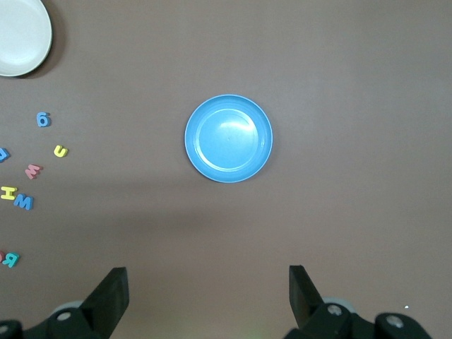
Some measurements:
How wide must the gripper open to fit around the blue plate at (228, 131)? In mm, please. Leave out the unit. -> 196
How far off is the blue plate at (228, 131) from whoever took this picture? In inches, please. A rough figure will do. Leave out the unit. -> 25
